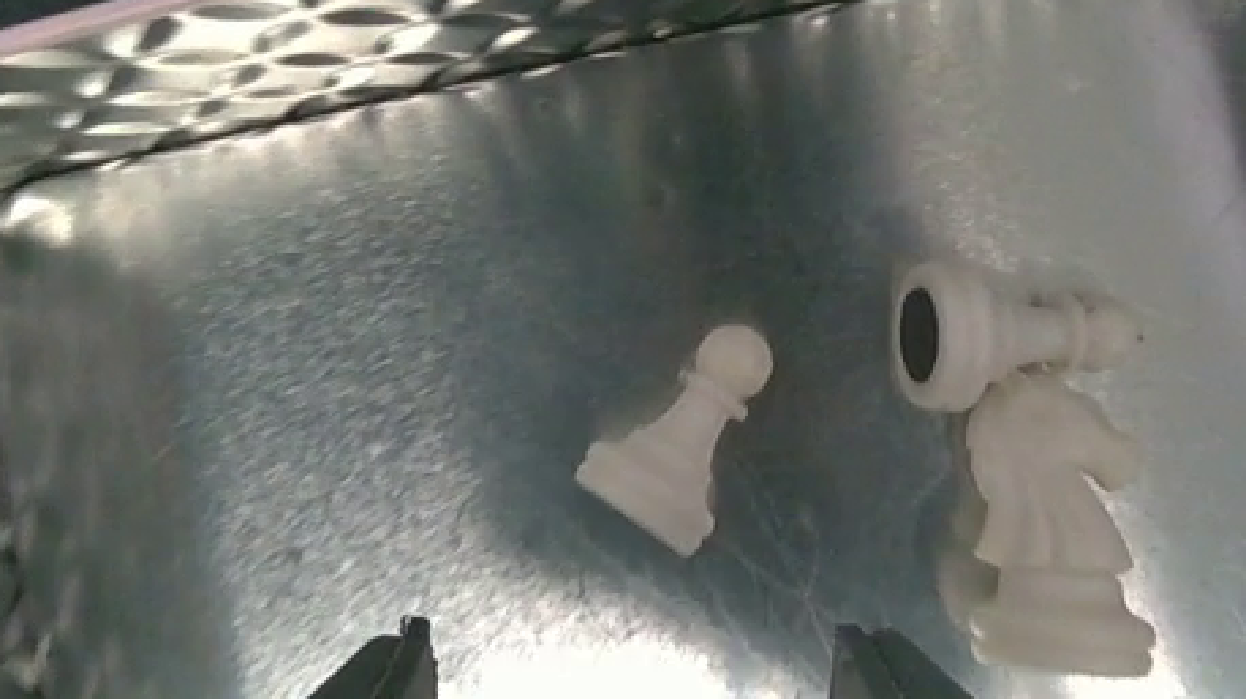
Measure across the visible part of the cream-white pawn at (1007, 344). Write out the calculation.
Actual size ≈ 2.4 cm
Edge pixels: (896, 329), (1122, 361)
Size in the image = √((1122 − 896)² + (361 − 329)²) = 228 px
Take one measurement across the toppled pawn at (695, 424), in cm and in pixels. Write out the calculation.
Actual size ≈ 2.5 cm
Edge pixels: (632, 517), (757, 336)
Size in the image = √((757 − 632)² + (517 − 336)²) = 220 px
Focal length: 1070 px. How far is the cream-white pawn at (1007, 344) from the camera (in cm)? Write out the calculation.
Depth = focal length × actual size / size in the image = 1070 × 2.4 / 228 = 11.3 cm
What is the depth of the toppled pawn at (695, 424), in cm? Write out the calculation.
Depth = focal length × actual size / size in the image = 1070 × 2.5 / 220 = 12.2 cm
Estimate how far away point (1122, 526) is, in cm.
11.7
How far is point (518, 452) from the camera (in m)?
0.13
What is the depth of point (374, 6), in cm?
9.4
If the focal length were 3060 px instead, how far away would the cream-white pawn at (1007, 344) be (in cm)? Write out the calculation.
Depth = focal length × actual size / size in the image = 3060 × 2.4 / 228 = 32.2 cm
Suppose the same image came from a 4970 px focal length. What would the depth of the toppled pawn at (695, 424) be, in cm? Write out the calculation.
Depth = focal length × actual size / size in the image = 4970 × 2.5 / 220 = 56.5 cm
